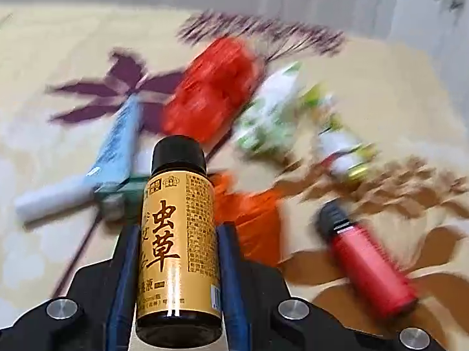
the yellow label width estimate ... 2.0 cm
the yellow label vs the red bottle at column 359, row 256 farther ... the red bottle
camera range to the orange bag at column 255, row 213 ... 17.0 cm
